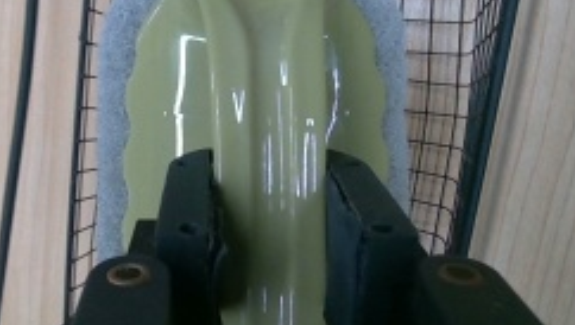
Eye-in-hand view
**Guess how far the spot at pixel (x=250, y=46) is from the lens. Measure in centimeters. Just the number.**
9.1

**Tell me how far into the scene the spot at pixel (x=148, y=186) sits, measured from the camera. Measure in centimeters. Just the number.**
11.1

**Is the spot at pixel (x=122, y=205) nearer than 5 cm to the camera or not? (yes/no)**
no

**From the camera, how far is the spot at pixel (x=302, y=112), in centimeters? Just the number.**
9.1

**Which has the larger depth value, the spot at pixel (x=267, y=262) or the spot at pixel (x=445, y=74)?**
spot at pixel (x=445, y=74)

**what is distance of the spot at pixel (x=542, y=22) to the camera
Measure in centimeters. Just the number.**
22.3

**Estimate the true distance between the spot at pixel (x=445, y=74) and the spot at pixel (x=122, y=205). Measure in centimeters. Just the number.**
16.0

